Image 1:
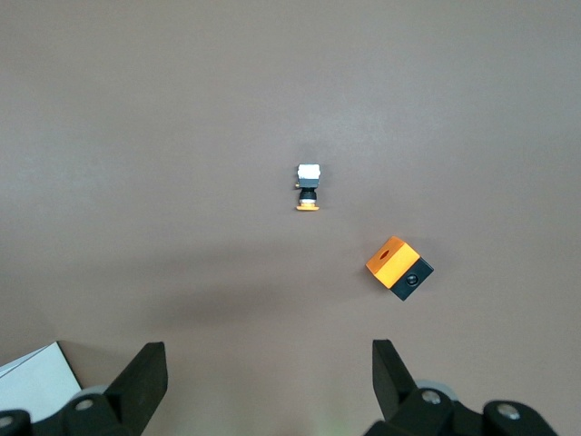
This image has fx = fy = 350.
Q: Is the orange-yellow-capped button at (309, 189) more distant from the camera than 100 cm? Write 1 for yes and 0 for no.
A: 0
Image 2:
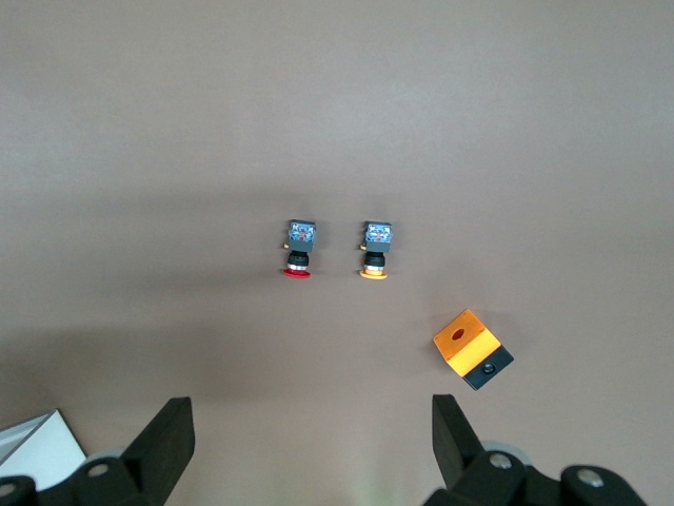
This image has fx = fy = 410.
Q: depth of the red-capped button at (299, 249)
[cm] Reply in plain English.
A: Roughly 55 cm from the viewpoint.
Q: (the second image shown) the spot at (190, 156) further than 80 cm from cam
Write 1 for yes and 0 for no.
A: 0
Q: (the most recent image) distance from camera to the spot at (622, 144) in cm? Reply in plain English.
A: It's about 56 cm away.
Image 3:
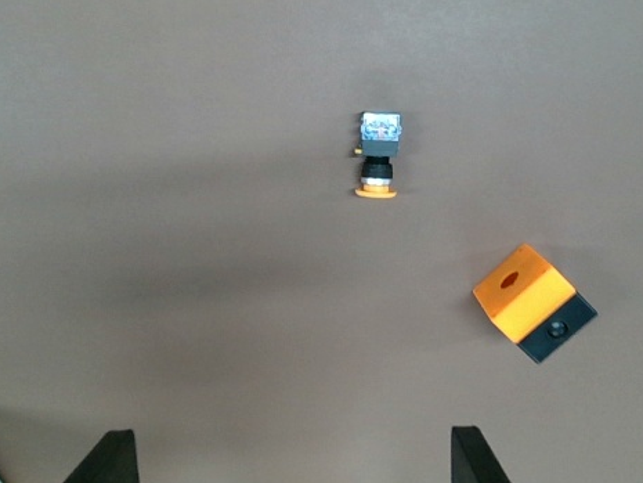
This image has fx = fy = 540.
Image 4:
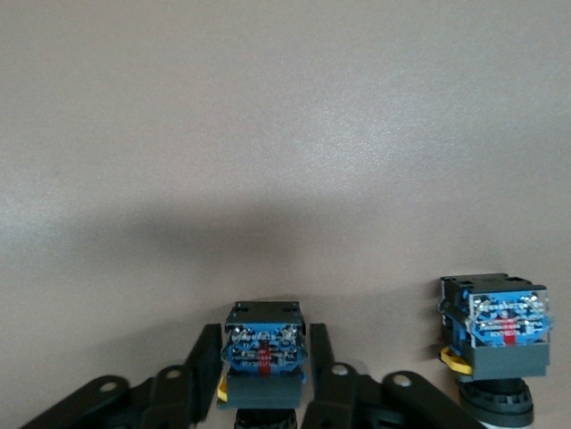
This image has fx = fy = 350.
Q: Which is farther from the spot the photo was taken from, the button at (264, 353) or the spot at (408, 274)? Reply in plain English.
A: The farther one is the spot at (408, 274).
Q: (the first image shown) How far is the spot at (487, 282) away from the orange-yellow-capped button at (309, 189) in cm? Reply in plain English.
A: Roughly 36 cm in a straight line.
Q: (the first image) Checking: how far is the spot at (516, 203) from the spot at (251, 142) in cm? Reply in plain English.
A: Roughly 48 cm.
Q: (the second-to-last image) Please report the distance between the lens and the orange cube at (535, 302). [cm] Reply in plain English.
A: Estimated at 46 cm.
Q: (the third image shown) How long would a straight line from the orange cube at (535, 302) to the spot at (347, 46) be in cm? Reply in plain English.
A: Just about 28 cm.
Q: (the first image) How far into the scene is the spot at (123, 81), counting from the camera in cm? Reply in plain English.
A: 59 cm.
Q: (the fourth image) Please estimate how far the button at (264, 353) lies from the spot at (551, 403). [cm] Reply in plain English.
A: My estimate is 15 cm.
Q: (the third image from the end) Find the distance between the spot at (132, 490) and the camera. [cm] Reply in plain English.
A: The camera is 10 cm from the spot at (132, 490).
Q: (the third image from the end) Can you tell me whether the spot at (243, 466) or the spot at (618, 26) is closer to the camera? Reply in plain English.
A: That would be the spot at (618, 26).
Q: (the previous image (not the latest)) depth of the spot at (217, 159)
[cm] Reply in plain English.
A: Its depth is about 51 cm.
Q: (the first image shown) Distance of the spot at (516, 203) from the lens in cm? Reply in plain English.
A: Roughly 61 cm.
